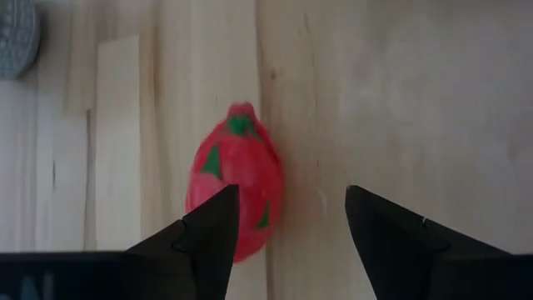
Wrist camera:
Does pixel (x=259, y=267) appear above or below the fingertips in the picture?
Pixel (x=259, y=267) appears below the fingertips in the picture.

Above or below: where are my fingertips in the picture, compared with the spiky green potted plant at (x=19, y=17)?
In the picture, the fingertips are below the spiky green potted plant at (x=19, y=17).

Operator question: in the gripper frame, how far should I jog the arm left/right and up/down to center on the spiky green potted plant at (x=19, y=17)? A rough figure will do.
Go 21 cm to the left and 8 cm up.

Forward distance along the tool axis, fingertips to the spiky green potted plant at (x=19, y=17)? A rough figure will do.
14 cm forward.

